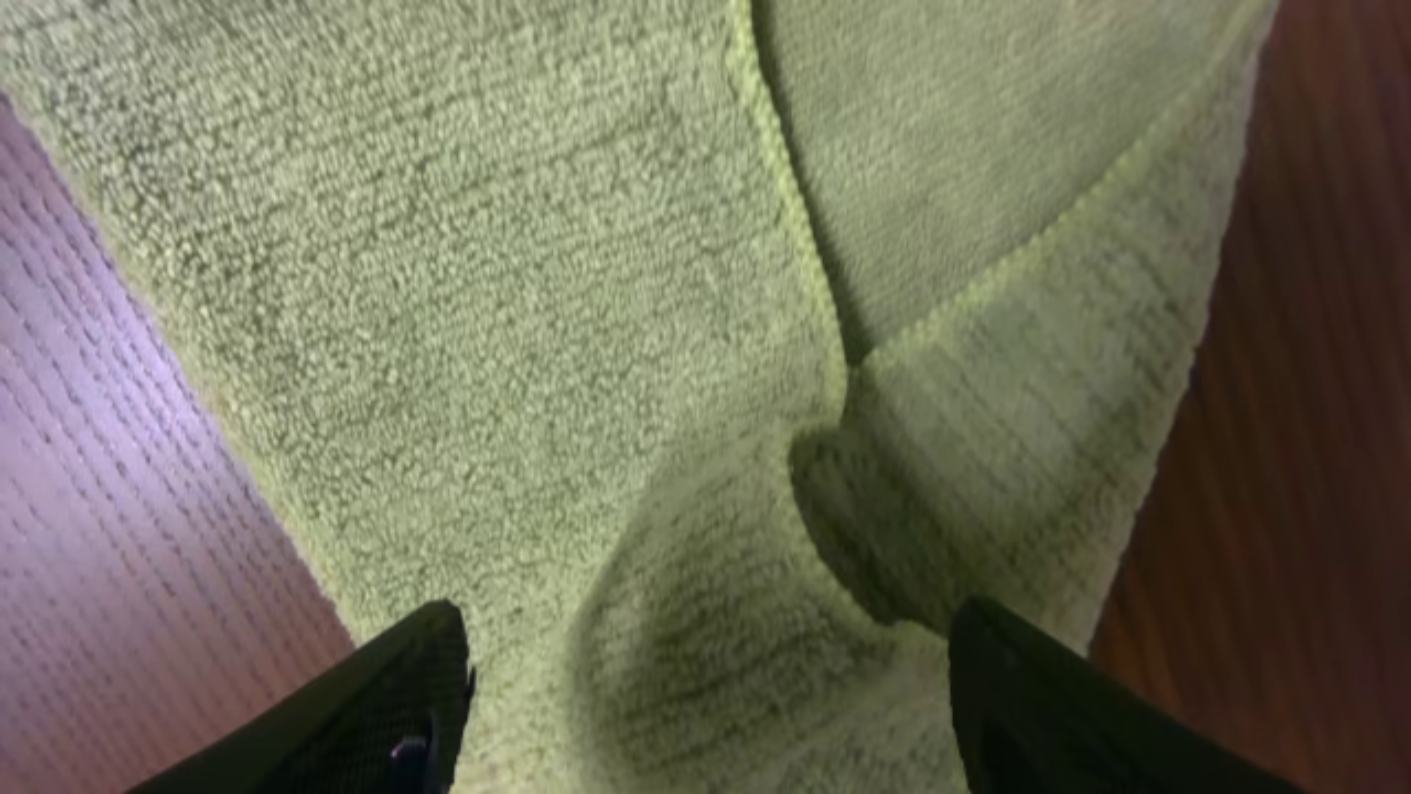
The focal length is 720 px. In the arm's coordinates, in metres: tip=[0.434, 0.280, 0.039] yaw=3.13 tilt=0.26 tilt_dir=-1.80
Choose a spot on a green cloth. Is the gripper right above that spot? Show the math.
Green cloth: at (457, 210)
Spot straight below the gripper: (685, 529)
Gap right in the image: about -0.041 m
Gap up in the image: about 0.061 m
Image right, in the arm's axes = (cos(yaw), sin(yaw)) = (cos(3.13), sin(3.13)) = (-1.000, 0.012)
Image up, in the arm's axes = (-sin(yaw), cos(yaw)) = (-0.012, -1.000)
Move = gap right * image right + gap up * image up = -0.041 * (-1.000, 0.012) + 0.061 * (-0.012, -1.000) = (0.040, -0.061) m
Goal = tip + move = (0.434, 0.280) + (0.040, -0.061) = (0.474, 0.219) m
Distance to move = sqrt(0.040^2 + (-0.061)^2) = 0.073 m
Lined up (within 0.02 m)? 0.073 >= 0.02, so no
